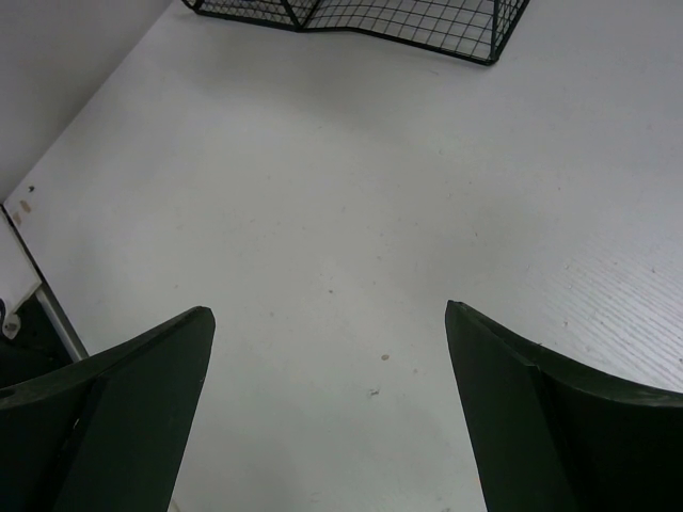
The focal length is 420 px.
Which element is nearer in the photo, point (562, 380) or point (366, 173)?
point (562, 380)

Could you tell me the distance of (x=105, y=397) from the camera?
3.23 inches

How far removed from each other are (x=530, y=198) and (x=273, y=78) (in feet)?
0.961

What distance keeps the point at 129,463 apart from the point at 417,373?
0.787 feet

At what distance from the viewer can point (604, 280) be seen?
0.917 feet

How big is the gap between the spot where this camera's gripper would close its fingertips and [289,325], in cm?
21.2

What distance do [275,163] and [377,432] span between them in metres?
0.260

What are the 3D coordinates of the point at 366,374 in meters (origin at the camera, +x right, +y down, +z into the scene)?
(0.017, 0.088, 0.319)

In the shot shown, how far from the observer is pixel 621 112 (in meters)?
0.307

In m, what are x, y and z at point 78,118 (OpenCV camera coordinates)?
(-0.357, -0.189, 0.561)

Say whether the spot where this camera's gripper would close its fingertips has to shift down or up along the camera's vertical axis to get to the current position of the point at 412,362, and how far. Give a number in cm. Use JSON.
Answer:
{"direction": "down", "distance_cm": 5.7}

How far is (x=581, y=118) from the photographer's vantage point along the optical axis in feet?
1.039

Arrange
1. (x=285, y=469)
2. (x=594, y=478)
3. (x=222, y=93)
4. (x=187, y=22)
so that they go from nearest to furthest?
1. (x=594, y=478)
2. (x=285, y=469)
3. (x=222, y=93)
4. (x=187, y=22)

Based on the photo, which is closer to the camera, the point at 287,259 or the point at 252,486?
the point at 252,486

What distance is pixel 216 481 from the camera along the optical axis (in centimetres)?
33.7

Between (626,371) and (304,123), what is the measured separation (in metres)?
0.334

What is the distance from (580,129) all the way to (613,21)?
9.8 cm

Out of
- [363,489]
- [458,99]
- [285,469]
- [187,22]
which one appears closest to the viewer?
[363,489]

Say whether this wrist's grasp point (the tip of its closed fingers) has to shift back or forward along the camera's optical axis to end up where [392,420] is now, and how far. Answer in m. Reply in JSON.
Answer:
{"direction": "forward", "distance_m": 0.153}

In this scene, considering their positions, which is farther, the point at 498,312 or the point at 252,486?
the point at 252,486

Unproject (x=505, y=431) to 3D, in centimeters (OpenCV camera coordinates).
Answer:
(3.7, 4.0, 9.6)

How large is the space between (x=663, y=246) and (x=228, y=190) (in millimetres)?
363

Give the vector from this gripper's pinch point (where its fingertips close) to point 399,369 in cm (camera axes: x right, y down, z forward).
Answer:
(4.7, 6.2, 16.2)

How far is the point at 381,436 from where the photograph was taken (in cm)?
30.2

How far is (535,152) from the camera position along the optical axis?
1.056 feet

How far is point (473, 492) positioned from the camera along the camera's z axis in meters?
0.271

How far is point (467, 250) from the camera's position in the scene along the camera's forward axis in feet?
1.045
